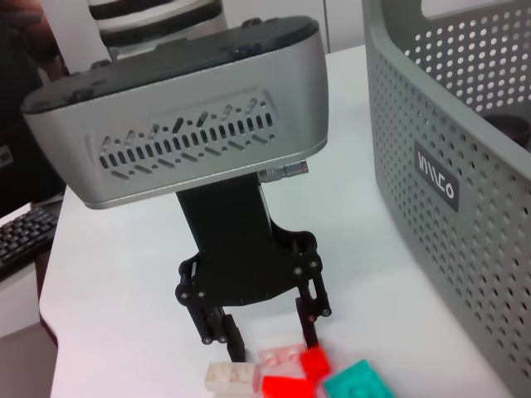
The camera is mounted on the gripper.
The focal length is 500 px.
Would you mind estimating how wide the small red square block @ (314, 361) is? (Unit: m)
0.015 metres
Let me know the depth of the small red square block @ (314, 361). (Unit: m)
0.312 metres
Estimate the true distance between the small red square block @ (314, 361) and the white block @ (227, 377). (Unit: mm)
54 millimetres
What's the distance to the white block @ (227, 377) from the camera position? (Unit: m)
0.311 metres
